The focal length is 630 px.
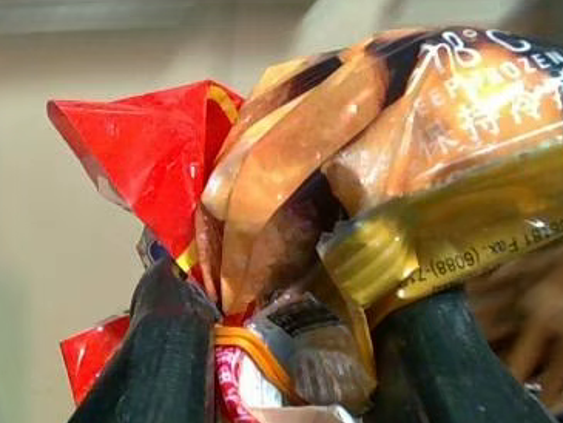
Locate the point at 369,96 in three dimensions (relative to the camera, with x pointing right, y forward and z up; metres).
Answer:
(0.011, 0.080, 0.014)

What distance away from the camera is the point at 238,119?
99mm

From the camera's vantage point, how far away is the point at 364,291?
0.243 ft

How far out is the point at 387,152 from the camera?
0.075 metres

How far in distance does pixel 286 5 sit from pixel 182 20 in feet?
0.344

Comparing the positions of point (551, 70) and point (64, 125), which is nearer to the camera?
point (551, 70)

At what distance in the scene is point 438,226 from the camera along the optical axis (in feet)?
0.238

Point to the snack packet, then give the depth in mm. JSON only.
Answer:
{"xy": [353, 198], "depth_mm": 75}

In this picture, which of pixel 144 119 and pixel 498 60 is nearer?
pixel 498 60

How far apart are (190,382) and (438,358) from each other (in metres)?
0.027

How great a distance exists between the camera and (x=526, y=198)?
0.072 metres

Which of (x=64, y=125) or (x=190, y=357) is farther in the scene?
(x=64, y=125)

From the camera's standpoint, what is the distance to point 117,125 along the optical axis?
0.101 m

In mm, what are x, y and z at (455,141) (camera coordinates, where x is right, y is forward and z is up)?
(20, 75, 8)

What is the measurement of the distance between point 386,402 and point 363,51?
0.046 meters

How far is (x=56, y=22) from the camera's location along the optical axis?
524 mm

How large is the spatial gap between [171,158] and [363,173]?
0.035m

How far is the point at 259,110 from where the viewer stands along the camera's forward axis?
0.095 m
